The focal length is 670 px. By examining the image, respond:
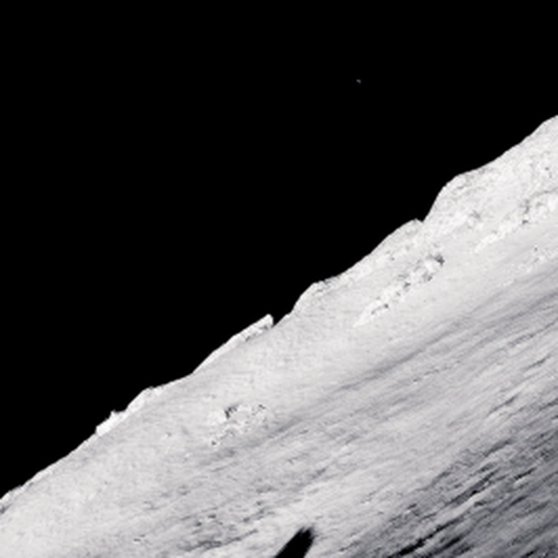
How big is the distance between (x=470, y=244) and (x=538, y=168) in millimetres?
11829

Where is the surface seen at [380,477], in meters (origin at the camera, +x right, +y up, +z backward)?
(4.93, -9.33, -31.22)

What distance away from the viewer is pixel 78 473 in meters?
77.9

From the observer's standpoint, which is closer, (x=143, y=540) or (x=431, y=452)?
(x=431, y=452)

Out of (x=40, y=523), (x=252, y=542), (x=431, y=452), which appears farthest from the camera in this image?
(x=40, y=523)

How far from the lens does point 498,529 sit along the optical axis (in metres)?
11.9

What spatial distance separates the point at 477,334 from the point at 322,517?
20.3m

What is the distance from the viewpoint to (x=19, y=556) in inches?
2587

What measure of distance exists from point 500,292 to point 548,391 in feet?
123

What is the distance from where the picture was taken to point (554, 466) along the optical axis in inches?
517

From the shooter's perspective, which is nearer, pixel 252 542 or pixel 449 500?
pixel 449 500

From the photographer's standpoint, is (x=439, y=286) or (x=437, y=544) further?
(x=439, y=286)

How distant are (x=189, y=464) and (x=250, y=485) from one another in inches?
785

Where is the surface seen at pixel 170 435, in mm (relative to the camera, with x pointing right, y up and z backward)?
(-10772, -16363, -72420)

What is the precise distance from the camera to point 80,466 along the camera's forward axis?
7983cm

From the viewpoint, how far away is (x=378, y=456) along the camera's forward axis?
34.7 metres

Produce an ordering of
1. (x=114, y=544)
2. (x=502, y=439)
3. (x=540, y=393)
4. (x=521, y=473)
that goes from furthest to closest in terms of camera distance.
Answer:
(x=114, y=544) > (x=540, y=393) > (x=502, y=439) > (x=521, y=473)

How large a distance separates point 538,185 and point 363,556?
62.4 meters

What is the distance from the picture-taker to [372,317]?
74.3m

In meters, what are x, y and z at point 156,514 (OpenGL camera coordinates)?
(-9.03, -18.15, -53.42)

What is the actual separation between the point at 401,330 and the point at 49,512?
1586 inches

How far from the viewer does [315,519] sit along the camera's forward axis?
32479 millimetres

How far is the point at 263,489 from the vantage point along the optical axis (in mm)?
42729
